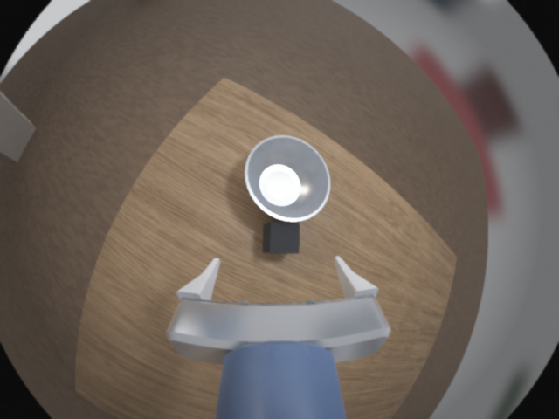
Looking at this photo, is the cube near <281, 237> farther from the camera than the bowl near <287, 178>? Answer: nope
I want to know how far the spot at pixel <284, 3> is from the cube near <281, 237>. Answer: Roughly 2925 mm in a straight line.
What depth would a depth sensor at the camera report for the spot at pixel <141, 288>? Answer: Maybe 188 mm.
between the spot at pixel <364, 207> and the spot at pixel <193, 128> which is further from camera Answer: The farther one is the spot at pixel <364, 207>.
